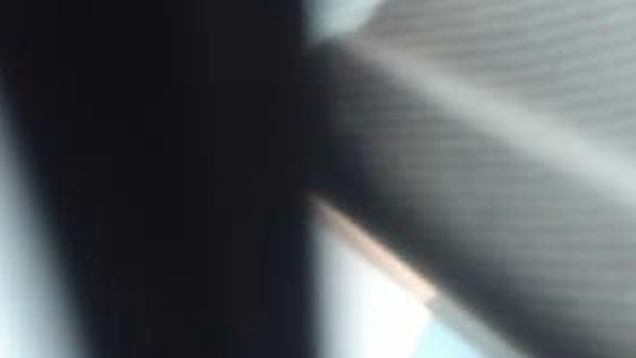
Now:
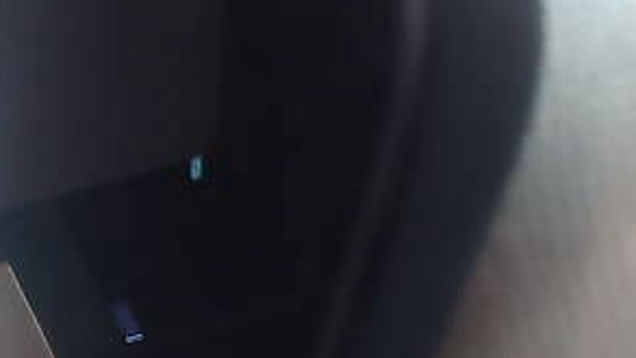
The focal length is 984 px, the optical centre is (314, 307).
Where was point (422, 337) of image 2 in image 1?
moved
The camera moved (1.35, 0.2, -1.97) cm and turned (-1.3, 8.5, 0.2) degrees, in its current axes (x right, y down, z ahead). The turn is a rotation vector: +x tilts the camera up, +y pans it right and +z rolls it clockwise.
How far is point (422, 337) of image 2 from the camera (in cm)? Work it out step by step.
In image 1: it moved, so can't triangulate
Estimated depth ≈ 6.5 cm
